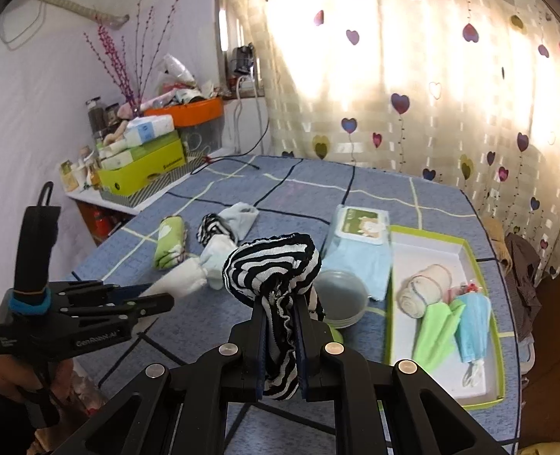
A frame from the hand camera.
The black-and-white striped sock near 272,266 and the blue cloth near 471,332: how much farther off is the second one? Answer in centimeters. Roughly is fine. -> 7 cm
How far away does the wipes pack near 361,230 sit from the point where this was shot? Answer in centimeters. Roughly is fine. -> 29 cm
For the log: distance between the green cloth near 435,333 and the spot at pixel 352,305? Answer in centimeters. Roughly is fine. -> 11 cm
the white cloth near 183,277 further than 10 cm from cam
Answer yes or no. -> yes
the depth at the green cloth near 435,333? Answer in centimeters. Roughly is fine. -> 21 cm
